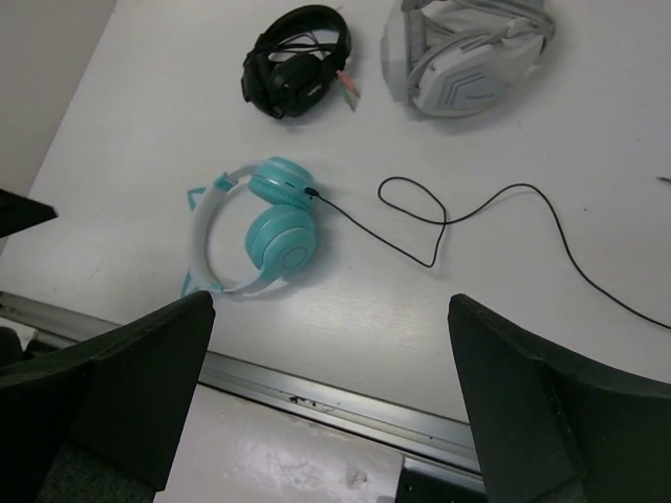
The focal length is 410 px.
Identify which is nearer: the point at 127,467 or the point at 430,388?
the point at 127,467

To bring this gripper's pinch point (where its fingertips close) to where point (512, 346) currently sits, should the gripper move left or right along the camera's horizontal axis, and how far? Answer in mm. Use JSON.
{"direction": "right", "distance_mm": 44}

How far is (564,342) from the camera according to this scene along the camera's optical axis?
0.395 m

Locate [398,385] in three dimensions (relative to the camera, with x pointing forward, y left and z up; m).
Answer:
(0.437, -0.058, -0.145)

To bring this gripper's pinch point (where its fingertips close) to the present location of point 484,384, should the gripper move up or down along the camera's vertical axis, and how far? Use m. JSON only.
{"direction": "down", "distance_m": 0.017}

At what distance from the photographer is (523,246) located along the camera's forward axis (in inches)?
17.14

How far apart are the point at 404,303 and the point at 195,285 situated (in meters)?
0.297

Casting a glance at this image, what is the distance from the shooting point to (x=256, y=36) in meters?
0.694

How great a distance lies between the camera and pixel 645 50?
1.488 feet

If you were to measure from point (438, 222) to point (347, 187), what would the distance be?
0.431 ft

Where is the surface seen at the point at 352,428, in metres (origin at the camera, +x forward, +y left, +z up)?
(0.438, -0.009, -0.192)

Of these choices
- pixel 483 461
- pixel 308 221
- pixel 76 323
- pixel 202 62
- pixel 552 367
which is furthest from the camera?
pixel 202 62

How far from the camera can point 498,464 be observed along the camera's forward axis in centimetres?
10.1

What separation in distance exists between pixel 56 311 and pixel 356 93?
0.589 metres

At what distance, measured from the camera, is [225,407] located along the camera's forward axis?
0.492m

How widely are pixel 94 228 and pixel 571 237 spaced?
708mm

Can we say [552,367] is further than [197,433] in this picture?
No

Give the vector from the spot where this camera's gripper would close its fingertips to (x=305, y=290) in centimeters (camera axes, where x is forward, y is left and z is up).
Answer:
(36.2, 4.3, -3.3)

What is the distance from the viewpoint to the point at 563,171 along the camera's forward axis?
44.5 cm

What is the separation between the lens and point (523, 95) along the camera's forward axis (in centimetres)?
48.8

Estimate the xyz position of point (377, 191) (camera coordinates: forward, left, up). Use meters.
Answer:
(0.518, -0.042, 0.072)

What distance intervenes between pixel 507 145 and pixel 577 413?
0.461 meters

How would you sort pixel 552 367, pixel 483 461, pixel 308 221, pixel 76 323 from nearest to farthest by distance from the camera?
1. pixel 552 367
2. pixel 483 461
3. pixel 308 221
4. pixel 76 323

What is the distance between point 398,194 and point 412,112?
11.7 cm

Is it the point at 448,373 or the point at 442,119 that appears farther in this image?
the point at 442,119

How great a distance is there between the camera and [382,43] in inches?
19.57

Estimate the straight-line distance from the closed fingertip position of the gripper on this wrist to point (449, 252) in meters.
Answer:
0.337
